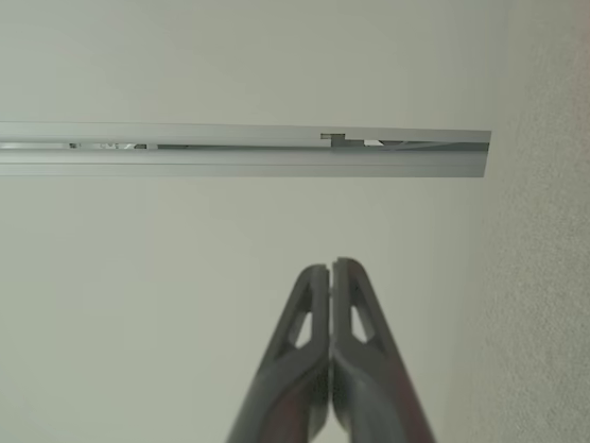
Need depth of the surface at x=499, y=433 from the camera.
Roughly 35.1 centimeters

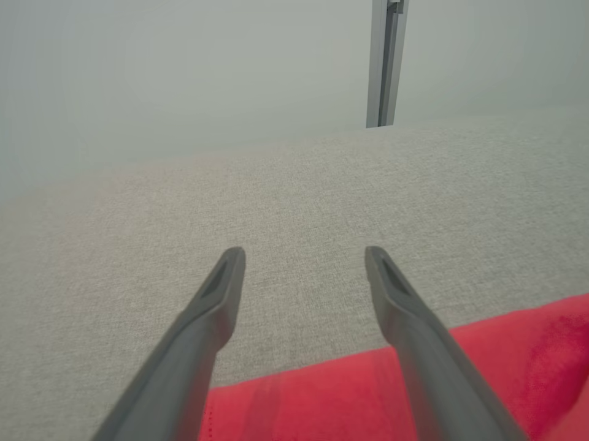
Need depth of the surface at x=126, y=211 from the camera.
Roughly 27.8 centimeters

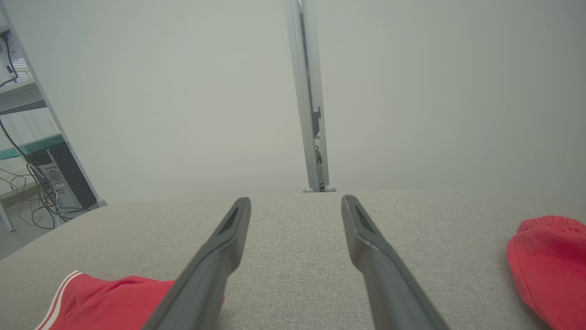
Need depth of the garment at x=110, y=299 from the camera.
Roughly 20.7 centimeters

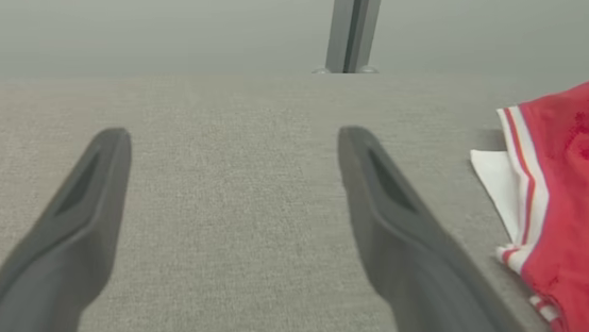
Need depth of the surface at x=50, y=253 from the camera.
Roughly 7.2 centimeters

